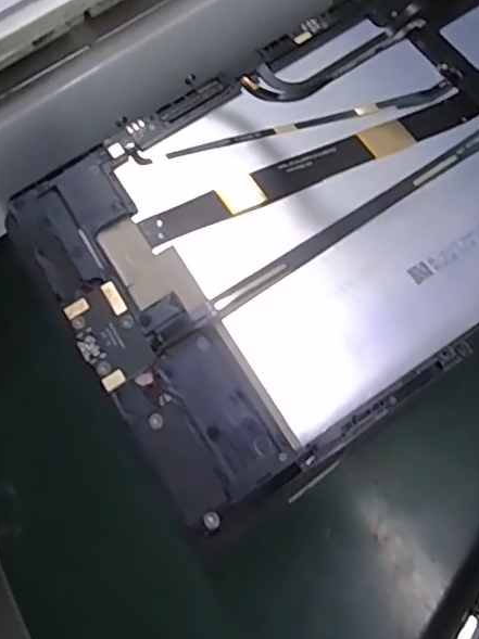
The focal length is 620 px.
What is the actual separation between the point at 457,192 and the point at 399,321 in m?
0.057

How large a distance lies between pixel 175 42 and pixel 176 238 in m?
0.139

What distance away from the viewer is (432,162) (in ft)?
0.776

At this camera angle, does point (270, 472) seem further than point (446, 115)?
No

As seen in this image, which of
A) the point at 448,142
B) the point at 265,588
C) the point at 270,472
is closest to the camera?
the point at 270,472

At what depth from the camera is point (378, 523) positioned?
34.0 cm

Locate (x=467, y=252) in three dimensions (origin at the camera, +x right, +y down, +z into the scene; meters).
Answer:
(0.084, -0.026, 0.226)

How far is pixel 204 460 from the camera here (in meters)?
0.214

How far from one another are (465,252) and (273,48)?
119mm

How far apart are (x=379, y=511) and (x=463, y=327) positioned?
15.5cm

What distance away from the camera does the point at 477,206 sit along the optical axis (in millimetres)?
230

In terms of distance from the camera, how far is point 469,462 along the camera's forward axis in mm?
340

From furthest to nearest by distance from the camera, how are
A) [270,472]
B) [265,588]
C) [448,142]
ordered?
[265,588], [448,142], [270,472]

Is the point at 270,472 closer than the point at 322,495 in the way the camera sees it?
Yes

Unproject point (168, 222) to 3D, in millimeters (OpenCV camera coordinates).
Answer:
(-28, -39, 241)

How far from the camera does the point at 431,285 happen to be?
0.738ft

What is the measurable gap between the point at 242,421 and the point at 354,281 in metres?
0.064

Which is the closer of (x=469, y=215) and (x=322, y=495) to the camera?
(x=469, y=215)

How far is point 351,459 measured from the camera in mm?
351

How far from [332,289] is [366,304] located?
1.3 centimetres

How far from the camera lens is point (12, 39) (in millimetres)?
254

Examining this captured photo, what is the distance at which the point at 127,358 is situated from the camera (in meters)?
0.227

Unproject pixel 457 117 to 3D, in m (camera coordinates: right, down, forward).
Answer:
(0.089, -0.082, 0.241)
